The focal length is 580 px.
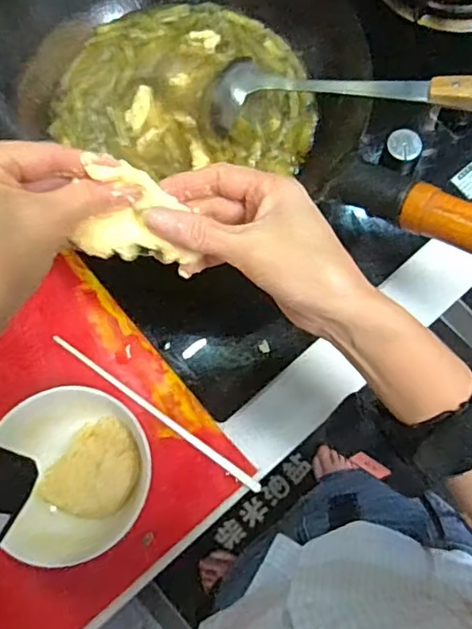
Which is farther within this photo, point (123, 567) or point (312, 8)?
point (312, 8)

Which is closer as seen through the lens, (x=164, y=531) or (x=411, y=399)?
(x=411, y=399)

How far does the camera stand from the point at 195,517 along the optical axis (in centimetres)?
54.5

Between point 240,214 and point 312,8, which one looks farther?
point 312,8

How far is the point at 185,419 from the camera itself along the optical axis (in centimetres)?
56.0

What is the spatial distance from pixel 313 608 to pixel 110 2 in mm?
557

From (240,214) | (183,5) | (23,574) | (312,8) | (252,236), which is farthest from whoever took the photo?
(312,8)

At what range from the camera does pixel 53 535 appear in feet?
1.635

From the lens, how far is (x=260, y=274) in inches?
11.75

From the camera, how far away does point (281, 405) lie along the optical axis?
21.82 inches

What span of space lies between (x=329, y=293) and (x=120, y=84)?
37.5 cm

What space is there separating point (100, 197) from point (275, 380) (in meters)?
0.310

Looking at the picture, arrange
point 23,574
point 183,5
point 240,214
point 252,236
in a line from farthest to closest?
point 183,5 → point 23,574 → point 240,214 → point 252,236

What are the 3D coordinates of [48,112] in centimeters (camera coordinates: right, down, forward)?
(-17.5, -19.0, 54.5)

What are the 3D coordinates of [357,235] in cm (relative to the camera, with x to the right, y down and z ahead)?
(12.7, -8.4, 59.5)

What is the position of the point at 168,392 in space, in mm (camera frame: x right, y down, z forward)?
(-64, 74, 566)

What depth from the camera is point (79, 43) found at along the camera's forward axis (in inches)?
22.30

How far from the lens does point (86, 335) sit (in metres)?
0.588

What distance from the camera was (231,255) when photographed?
301mm

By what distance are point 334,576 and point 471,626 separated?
0.173 metres

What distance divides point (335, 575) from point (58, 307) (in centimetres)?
36.0

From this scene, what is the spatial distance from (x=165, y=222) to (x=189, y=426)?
301 mm

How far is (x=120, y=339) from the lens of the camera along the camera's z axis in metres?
0.585
